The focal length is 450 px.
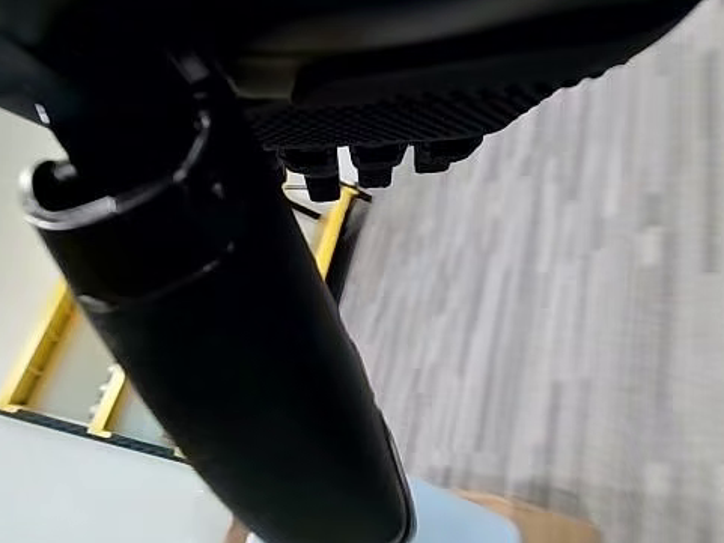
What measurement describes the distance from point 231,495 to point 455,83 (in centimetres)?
6.9

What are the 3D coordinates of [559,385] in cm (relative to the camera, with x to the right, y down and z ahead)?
(37.5, 22.0, 87.6)

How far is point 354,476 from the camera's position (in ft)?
0.230

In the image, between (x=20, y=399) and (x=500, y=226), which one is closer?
(x=500, y=226)

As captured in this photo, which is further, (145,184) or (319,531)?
(319,531)

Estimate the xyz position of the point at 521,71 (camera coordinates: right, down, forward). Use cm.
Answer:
(2.0, -2.5, 6.2)

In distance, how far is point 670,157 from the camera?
2.945ft

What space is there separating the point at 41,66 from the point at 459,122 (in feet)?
0.187

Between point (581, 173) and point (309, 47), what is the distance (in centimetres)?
119.2

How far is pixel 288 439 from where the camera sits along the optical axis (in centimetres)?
6.3

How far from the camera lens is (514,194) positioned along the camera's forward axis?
135.2 cm

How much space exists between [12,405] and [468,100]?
256.8 cm

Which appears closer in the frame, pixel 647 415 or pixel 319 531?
pixel 319 531

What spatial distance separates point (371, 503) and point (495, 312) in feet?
3.788

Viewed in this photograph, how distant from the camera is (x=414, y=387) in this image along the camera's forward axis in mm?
1380

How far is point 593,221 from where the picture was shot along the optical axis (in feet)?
3.292

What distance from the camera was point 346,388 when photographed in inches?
2.65

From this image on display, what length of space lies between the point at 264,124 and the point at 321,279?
0.088 feet

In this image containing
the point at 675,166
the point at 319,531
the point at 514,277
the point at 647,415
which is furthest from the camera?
the point at 514,277

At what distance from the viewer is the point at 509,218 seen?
4.340 feet

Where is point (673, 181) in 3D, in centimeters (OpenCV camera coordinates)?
(55.5, -15.8, 86.8)

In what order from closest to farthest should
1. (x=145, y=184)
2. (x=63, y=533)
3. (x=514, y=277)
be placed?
(x=145, y=184), (x=514, y=277), (x=63, y=533)

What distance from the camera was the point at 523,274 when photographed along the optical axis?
1143 millimetres
